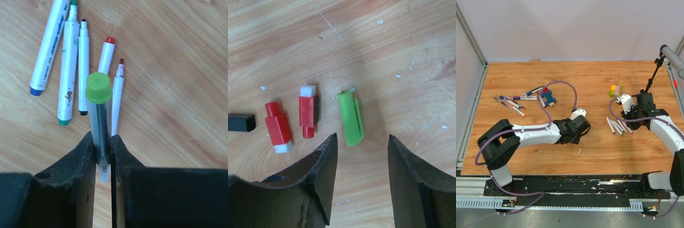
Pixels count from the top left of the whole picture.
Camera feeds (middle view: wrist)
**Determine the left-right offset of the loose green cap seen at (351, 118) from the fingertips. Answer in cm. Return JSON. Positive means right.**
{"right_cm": -0.9}

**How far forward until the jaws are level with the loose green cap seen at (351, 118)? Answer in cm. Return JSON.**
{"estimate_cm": 1.5}

